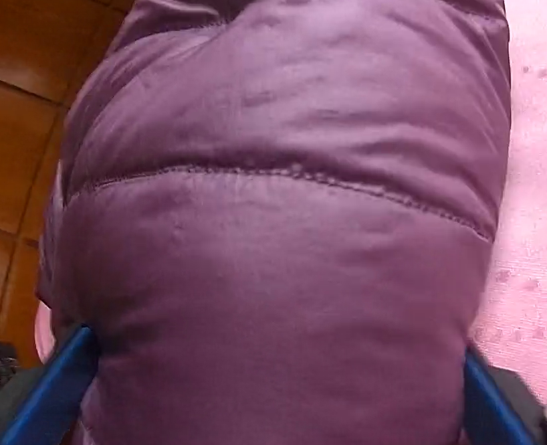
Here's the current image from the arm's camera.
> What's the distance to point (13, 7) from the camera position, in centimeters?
about 103.2 cm
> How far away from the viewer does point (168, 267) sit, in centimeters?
about 9.9 cm
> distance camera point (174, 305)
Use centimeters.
about 9.8 cm
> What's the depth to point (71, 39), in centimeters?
about 115.9 cm
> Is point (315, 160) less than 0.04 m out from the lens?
no
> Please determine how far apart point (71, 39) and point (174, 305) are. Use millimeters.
about 1381 mm
